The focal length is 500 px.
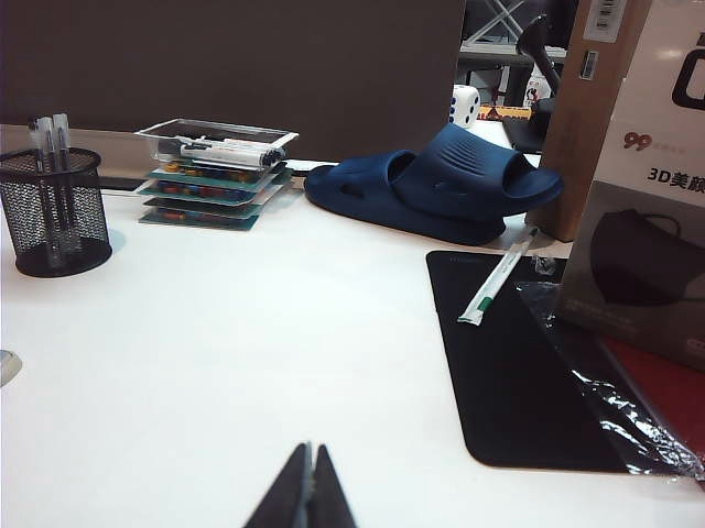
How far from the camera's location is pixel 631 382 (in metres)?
0.363

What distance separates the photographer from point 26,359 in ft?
1.173

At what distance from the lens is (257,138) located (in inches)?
25.57

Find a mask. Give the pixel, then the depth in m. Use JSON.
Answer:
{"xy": [649, 209], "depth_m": 0.354}

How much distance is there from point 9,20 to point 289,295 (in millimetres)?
607

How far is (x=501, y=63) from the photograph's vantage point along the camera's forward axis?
3.570m

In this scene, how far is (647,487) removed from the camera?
287 mm

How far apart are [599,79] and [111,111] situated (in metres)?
0.657

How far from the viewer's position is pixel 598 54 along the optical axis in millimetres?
520

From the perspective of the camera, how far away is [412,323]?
0.424 meters

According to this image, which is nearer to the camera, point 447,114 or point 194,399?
point 194,399

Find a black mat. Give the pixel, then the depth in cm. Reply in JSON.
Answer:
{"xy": [501, 363], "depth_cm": 37.8}

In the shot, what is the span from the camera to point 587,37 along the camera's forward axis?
1.729 feet

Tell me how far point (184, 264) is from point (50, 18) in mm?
464

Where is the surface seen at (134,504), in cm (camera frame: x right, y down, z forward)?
(-11.6, 12.6, 26.1)

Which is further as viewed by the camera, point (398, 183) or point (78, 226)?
point (398, 183)

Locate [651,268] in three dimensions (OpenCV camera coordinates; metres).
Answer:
(0.214, 0.005, 0.367)

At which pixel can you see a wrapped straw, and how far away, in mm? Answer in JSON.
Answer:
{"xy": [497, 276], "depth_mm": 485}

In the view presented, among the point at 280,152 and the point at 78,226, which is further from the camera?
the point at 280,152

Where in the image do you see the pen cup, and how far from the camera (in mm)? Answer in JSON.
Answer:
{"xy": [53, 211], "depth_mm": 441}

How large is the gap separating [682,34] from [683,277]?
0.533ft
